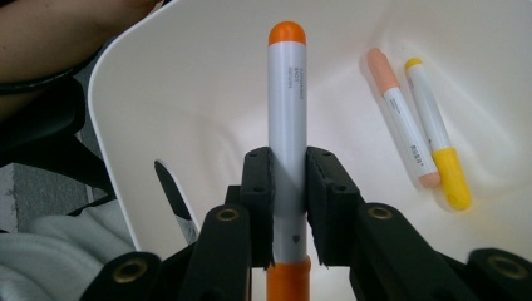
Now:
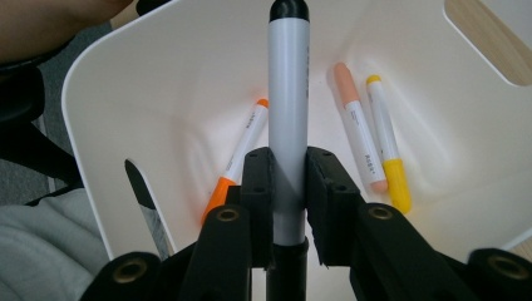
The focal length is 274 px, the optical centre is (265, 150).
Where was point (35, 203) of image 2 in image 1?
[77, 213]
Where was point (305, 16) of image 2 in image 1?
moved
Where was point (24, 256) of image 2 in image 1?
[66, 266]
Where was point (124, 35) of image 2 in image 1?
[148, 29]
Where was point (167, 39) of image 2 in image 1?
[191, 31]
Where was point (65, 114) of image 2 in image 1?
[92, 114]
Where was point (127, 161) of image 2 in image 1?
[156, 162]
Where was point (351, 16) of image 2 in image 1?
out of view
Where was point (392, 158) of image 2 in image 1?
[442, 148]
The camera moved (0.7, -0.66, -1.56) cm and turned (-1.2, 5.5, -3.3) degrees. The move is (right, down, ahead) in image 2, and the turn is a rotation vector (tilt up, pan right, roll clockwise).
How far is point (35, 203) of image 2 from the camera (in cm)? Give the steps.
Same point in image 1: (77, 213)
Lens distortion: small
With the camera's turn undone = (77, 213) rotated by (1.2, -5.5, 3.3) degrees = (33, 199)
Disparity in y = 199 − 203 = -4 px, too small to triangulate
Depth by eye ≈ 35.0 cm
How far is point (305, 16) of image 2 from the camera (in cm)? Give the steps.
Same point in image 1: it moved, so can't triangulate
Depth by eye ≈ 9.3 cm
